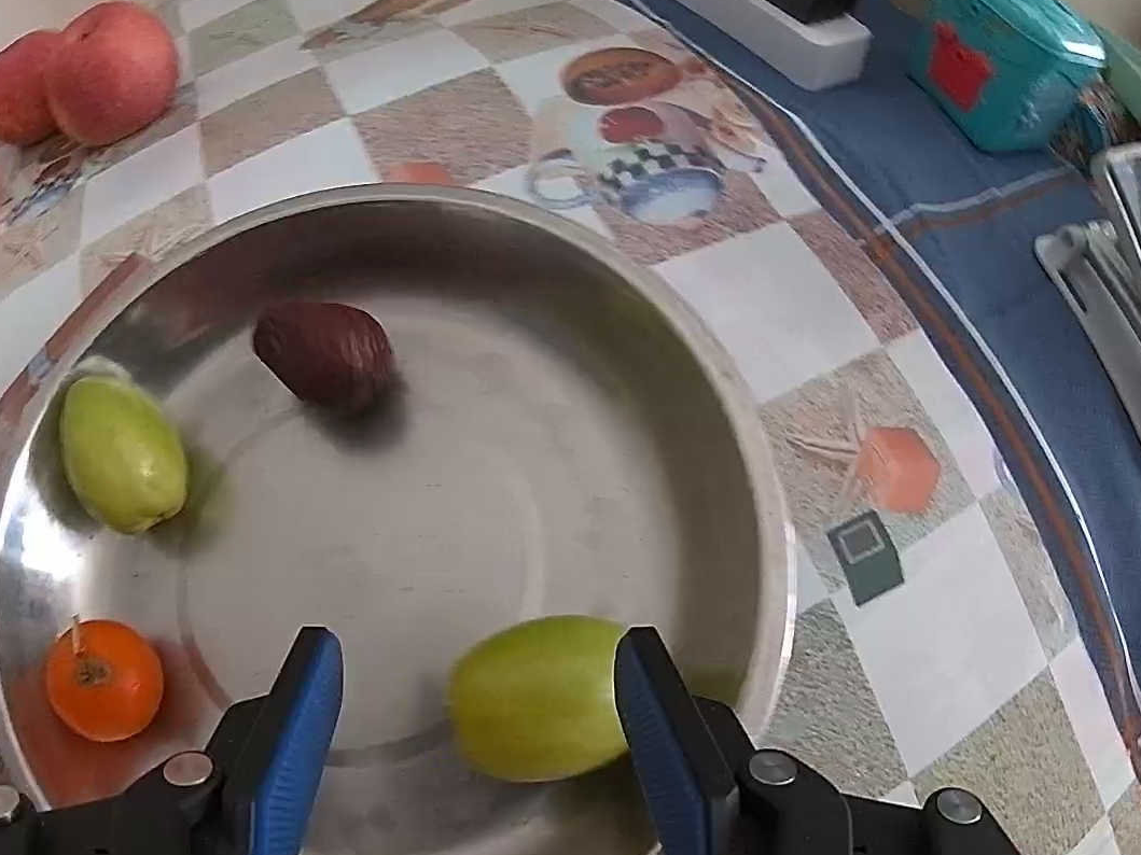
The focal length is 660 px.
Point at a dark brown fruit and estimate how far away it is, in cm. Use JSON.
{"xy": [327, 360], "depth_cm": 18.7}
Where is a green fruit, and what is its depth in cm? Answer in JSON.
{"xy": [122, 451], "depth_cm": 17.2}
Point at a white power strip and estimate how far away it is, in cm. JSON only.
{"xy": [768, 15], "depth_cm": 23.3}
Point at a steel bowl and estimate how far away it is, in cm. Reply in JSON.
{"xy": [747, 424], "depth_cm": 15.3}
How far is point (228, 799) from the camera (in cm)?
7.0
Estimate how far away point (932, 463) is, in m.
0.173
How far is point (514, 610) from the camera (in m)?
0.176
